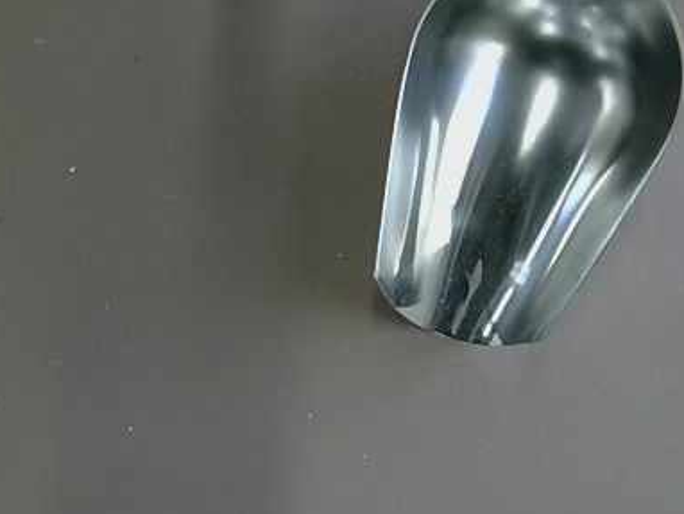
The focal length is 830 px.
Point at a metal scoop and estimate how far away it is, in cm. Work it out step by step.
Position in the image: (543, 83)
Endpoints: (409, 61), (671, 123)
Size in pixels = √((671 - 409)² + (123 - 61)²) = 269 px
Actual size ≈ 9.7 cm
Depth = focal length · actual size / size in pixels = 830 · 9.7 / 269 = 29.9 cm
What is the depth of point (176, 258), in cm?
32.6
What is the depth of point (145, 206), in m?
0.326
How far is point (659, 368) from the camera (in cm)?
33.2
